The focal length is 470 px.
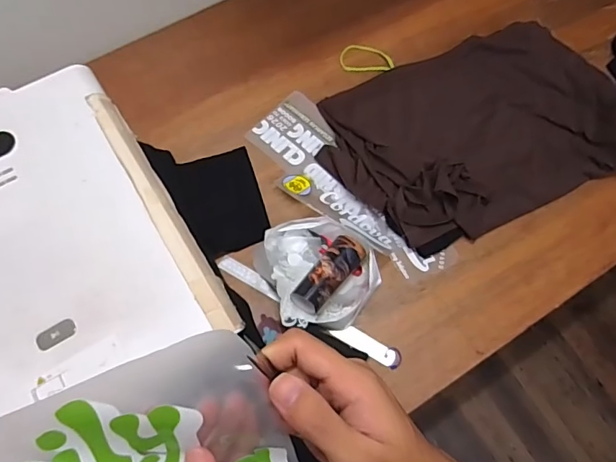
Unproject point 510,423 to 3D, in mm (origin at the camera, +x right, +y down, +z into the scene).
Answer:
(645, 616, 1461)

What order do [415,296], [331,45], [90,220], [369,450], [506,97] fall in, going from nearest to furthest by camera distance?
[369,450]
[90,220]
[415,296]
[506,97]
[331,45]

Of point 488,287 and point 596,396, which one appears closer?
point 488,287

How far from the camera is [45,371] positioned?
22.54 inches

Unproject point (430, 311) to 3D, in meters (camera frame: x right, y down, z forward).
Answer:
(0.210, 0.140, 0.797)

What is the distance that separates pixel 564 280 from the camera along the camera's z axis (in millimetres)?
821

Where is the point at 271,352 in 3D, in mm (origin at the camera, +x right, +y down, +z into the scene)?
(-20, 66, 249)

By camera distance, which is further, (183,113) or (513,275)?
(183,113)

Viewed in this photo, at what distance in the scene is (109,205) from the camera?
0.662m

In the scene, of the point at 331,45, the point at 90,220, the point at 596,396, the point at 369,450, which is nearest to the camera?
the point at 369,450

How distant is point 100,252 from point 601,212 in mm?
863

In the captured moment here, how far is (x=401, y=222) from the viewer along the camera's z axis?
81.5cm

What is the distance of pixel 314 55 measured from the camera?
0.986 m

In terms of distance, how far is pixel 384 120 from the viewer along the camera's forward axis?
90.1 cm

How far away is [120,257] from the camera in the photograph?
63.3 centimetres

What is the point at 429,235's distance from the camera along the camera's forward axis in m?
0.821

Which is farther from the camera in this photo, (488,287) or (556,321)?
(556,321)

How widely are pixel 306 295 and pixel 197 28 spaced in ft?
2.164

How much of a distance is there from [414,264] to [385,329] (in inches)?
5.00

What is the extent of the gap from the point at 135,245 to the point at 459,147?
0.606 meters

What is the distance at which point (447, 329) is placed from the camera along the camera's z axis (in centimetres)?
78.3

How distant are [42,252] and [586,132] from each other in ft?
3.064

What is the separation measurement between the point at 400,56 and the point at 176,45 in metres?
0.470
